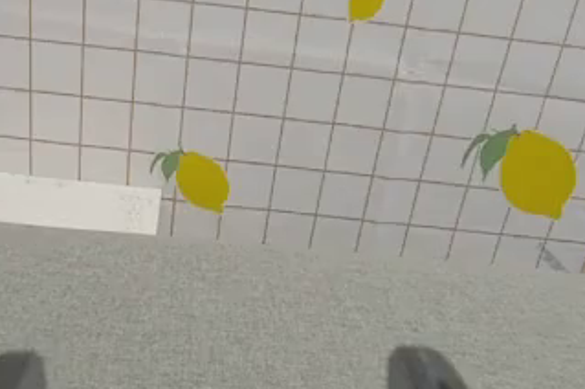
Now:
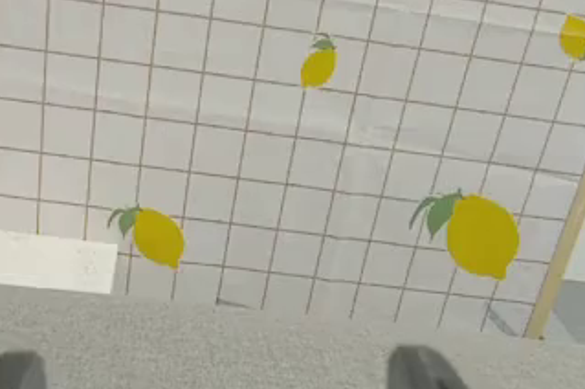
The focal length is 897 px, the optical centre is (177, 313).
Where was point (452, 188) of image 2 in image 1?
[506, 123]
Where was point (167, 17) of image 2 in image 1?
out of view
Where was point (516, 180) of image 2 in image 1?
[574, 114]
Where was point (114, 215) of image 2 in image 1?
[157, 159]
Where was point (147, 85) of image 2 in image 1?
[189, 23]
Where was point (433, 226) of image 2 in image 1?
[486, 164]
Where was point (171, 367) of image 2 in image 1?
[231, 309]
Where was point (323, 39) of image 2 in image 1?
out of view
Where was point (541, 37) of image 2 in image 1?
out of view
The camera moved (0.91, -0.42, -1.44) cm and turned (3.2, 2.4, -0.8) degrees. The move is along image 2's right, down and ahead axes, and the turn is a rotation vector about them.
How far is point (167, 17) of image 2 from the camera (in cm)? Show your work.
Match in image 1: out of view, so can't triangulate
Depth ≈ 82.2 cm
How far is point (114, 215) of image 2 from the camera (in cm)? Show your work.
Match in image 1: (157, 159)
Lens distortion: small
Corrected for the turn = (157, 159) rotated by (-3.2, -2.4, 0.8) degrees = (121, 209)
Parallax in x = 121 - 114 = 7 px, too small to triangulate
Depth ≈ 92.6 cm
